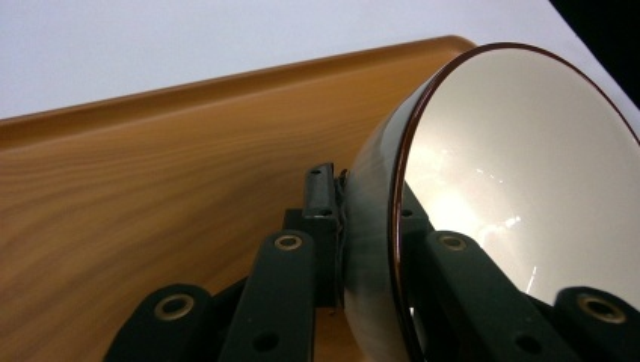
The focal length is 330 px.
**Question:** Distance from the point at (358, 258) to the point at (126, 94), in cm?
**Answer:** 15.7 centimeters

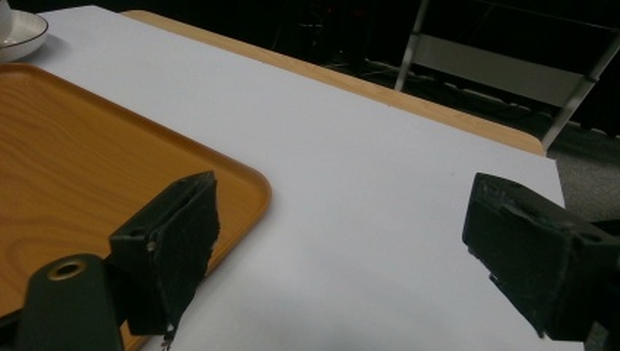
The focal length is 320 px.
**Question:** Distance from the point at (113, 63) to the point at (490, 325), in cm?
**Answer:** 50.9 centimeters

